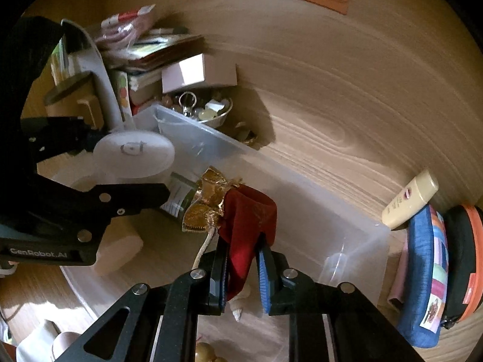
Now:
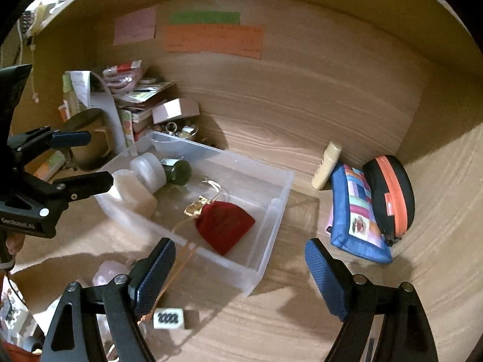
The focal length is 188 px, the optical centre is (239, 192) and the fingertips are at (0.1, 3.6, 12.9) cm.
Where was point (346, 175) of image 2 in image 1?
[432, 226]
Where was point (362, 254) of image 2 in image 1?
[419, 344]
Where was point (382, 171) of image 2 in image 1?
[473, 236]
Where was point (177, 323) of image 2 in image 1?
out of view
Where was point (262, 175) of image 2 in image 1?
[332, 215]
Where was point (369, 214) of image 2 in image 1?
[444, 292]
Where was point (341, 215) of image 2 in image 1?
[420, 297]
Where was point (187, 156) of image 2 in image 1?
[210, 148]
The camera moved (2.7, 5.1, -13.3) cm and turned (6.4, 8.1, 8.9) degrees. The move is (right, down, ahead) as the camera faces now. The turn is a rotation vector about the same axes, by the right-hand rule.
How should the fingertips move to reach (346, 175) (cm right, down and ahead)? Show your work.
Match in image 1: (432, 226)
Lens distortion: too large to triangulate
Depth by eye ≈ 29.1 cm
Right of the camera ≈ 18.8 cm
Down from the camera ≈ -2.9 cm
Offset = (right, down, depth) − fingertips = (18.8, -2.9, 29.1) − (0.1, 3.6, 12.9) = (18.7, -6.5, 16.2) cm
Would closing now pinch that exact spot? no
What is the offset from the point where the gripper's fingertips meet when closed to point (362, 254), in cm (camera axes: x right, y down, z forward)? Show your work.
Match in image 1: (419, 344)
Lens distortion: too large to triangulate
Depth by eye ≈ 21.5 cm
Right of the camera ≈ 17.6 cm
Down from the camera ≈ 8.8 cm
Offset = (right, down, depth) − fingertips = (17.6, 8.8, 21.5) − (0.1, 3.6, 12.9) = (17.5, 5.2, 8.6) cm
Would closing now pinch that exact spot? no
